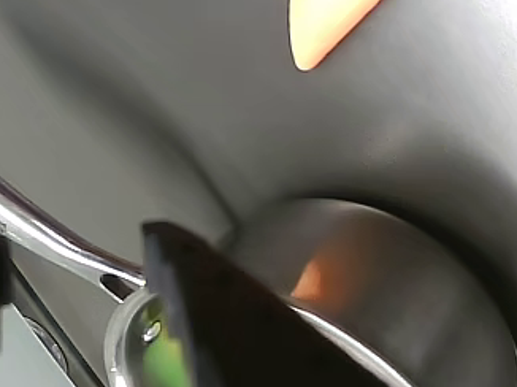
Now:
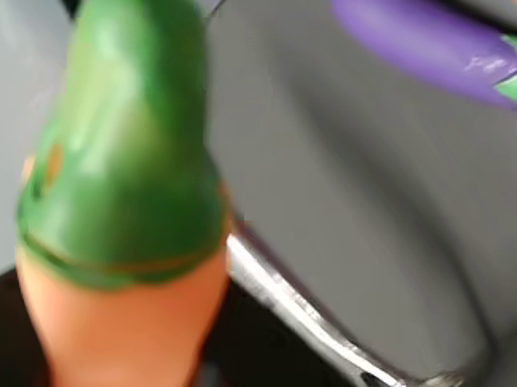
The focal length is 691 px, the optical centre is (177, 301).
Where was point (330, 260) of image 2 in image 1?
[77, 182]
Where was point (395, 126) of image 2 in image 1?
[109, 34]
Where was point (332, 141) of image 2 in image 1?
[56, 65]
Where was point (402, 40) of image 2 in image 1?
out of view
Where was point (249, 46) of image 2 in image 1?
out of view
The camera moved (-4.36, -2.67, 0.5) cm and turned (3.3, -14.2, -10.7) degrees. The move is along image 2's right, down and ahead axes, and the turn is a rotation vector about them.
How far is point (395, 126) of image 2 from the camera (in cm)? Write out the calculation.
Match in image 1: (109, 34)
Lens distortion: too large to triangulate
Depth ≈ 35.8 cm
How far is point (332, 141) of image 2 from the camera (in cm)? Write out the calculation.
Match in image 1: (56, 65)
Lens distortion: too large to triangulate
Depth ≈ 40.9 cm
